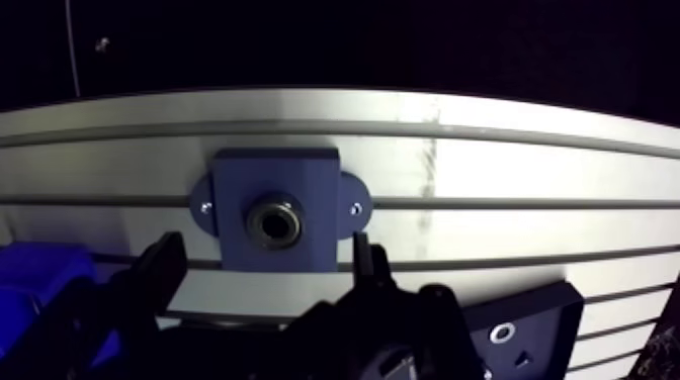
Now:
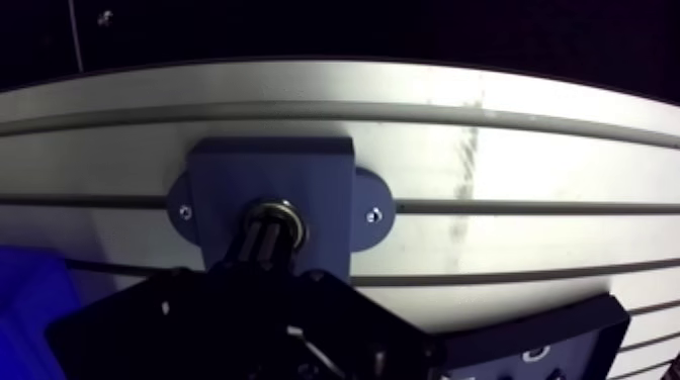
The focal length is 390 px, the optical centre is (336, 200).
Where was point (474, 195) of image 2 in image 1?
[435, 193]
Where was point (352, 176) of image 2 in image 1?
[338, 178]
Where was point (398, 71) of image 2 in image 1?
[373, 96]
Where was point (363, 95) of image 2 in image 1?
[346, 115]
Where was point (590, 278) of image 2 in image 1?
[546, 266]
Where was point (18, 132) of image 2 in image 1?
[55, 141]
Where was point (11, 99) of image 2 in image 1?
[51, 112]
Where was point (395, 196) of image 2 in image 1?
[372, 194]
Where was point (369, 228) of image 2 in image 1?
[352, 220]
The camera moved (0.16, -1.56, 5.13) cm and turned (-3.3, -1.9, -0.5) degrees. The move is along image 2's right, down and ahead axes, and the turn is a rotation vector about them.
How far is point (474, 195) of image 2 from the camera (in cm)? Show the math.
In image 1: (435, 193)
Lens distortion: small
Corrected for the turn = (435, 193) rotated by (3.3, 1.9, 0.5) degrees = (449, 171)
Parallax in x = 449 − 474 = -25 px
Pixels from centre = 449 − 336 = 113 px
Depth = (focal length × move right − pixels from centre × move ahead) / parallax = (390 × 0.16 − 113 × 5.13) / (-25) = (62.4 − 579.69) / (-25) = -517.29 / (-25) = 20.7 cm
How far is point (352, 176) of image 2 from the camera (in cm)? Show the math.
In image 1: (338, 178)
Lens distortion: small
Corrected for the turn = (338, 178) rotated by (3.3, 1.9, 0.5) degrees = (351, 155)
Parallax in y = 155 − 176 = -21 px
Pixels from centre = 155 − 200 = -45 px
Depth = (focal length × move down − pixels from centre × move ahead) / parallax = (390 × (-1.56) − (-45) × 5.13) / (-21) = (-608.4 − (-230.85)) / (-21) = -377.55 / (-21) = 18.0 cm
